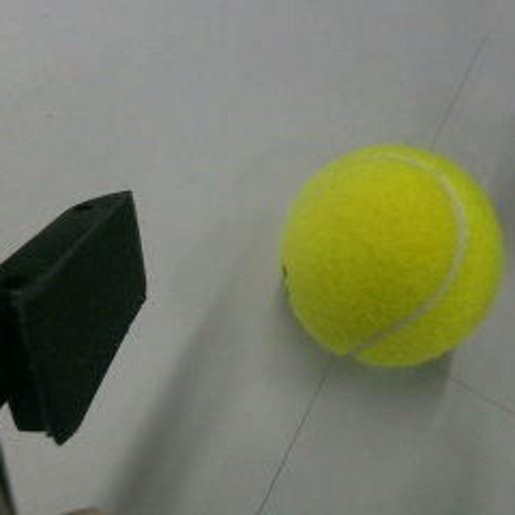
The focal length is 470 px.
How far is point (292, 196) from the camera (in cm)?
18.7
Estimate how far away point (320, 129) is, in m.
0.205
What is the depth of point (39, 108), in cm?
17.8
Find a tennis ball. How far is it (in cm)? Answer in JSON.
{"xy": [391, 252], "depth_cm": 11.3}
